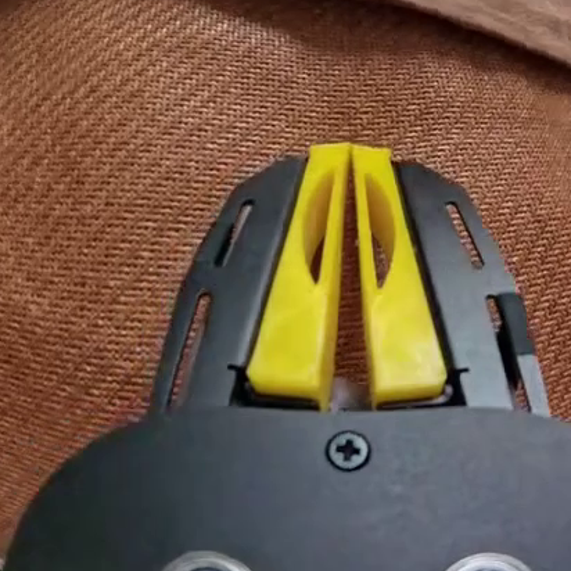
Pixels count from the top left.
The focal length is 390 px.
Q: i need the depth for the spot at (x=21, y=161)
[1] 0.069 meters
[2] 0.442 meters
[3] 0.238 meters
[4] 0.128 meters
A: 3
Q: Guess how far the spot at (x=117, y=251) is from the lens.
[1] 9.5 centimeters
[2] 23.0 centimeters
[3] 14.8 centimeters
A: 2
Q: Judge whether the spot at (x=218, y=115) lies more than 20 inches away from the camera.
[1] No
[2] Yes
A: 1
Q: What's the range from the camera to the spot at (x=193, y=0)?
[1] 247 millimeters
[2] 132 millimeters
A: 1
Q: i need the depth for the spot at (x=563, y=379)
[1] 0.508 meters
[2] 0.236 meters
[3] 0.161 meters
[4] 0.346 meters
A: 2
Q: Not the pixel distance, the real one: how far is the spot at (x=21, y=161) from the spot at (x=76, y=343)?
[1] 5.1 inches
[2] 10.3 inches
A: 1
